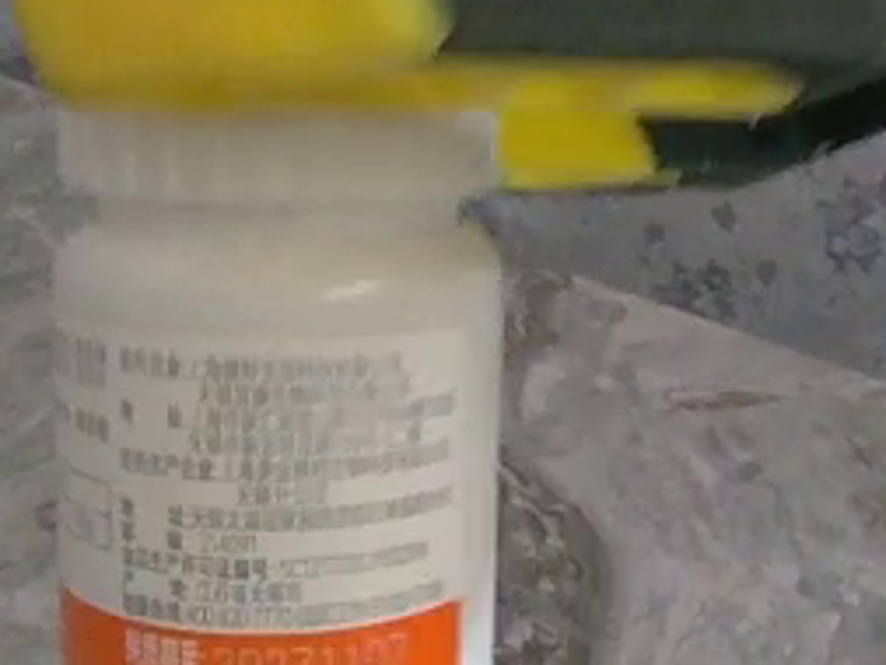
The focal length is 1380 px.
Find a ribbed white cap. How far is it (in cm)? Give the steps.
Location: (117, 155)
Opposite edges: (60, 156), (491, 160)
Size in the image = √((491 - 60)² + (160 - 156)²) = 431 px
Physical size ≈ 3.8 cm
Depth = focal length · physical size / size in the image = 1380 · 3.8 / 431 = 12.2 cm
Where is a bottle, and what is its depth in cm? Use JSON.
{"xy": [278, 288], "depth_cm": 11.5}
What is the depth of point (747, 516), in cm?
45.2
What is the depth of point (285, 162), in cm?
11.4
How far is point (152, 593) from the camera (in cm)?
12.0
